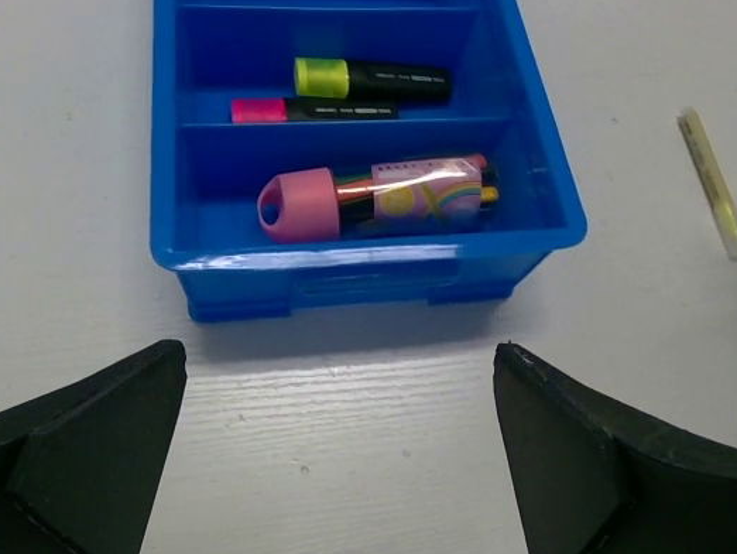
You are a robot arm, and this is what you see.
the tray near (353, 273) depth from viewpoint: 26.0 cm.
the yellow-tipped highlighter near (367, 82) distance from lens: 35.8 cm.
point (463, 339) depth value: 32.2 cm.
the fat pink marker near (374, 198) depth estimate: 30.1 cm.
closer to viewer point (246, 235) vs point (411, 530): Point (411, 530).
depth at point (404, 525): 27.8 cm.
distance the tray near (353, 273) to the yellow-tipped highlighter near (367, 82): 15.7 cm.
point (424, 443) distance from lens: 29.6 cm.
